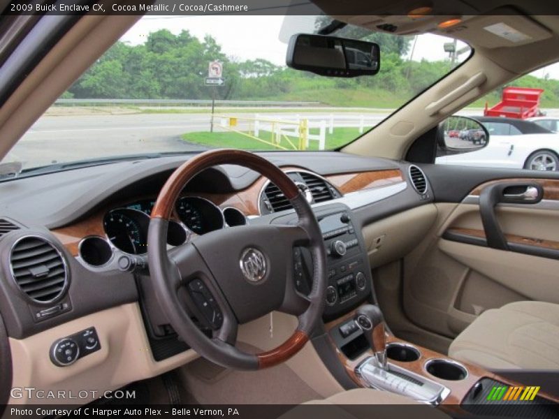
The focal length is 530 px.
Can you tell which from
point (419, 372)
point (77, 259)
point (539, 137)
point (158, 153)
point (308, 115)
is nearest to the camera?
point (77, 259)

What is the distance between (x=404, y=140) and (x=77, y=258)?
2356 mm

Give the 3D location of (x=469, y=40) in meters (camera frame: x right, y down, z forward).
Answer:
(0.94, -0.84, 2.59)

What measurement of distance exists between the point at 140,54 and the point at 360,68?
3.43ft

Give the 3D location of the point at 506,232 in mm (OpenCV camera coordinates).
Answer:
(1321, 132, 3066)

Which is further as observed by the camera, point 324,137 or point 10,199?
point 324,137

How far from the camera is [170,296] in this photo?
1.33 meters

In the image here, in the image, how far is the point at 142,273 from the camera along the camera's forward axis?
1578 millimetres

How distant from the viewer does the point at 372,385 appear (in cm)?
206

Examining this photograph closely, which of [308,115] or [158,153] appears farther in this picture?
[308,115]

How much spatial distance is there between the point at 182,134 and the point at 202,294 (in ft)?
3.51

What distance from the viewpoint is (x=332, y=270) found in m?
2.23

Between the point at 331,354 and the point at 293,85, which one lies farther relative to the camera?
the point at 293,85

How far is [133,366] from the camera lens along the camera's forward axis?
1735 millimetres

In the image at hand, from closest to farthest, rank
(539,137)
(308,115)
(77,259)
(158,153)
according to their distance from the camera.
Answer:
1. (77,259)
2. (158,153)
3. (308,115)
4. (539,137)

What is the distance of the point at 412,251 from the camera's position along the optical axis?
3369 mm

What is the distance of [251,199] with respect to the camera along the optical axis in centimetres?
216

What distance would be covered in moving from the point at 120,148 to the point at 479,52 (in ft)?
6.16

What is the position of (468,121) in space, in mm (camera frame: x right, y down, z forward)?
(1243, -581, 3461)

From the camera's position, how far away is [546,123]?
5.48 m

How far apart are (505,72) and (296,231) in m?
1.78

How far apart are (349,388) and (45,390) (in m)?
1.15

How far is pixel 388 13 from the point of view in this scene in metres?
2.09
